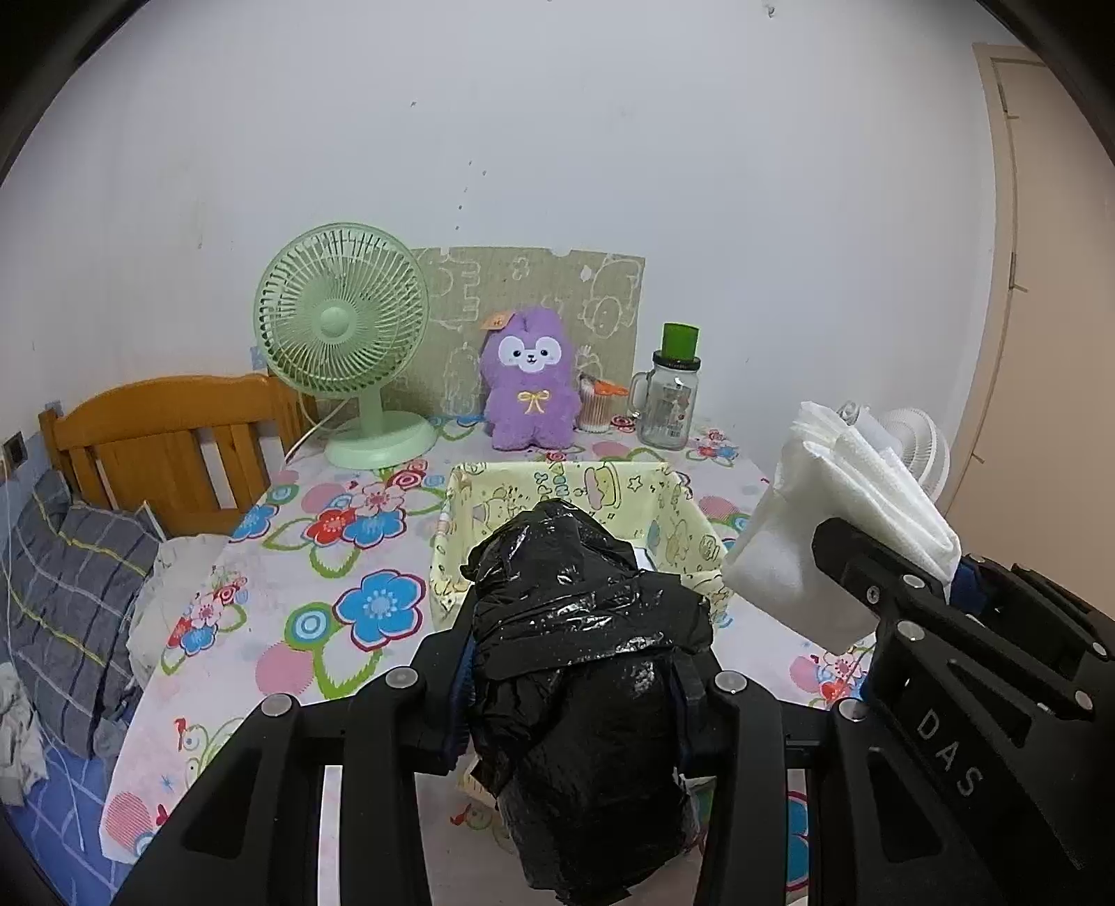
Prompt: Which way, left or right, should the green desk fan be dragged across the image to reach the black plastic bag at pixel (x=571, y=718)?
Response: right

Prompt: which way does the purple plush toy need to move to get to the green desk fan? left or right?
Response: left

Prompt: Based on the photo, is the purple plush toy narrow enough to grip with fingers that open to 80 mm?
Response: Nope.

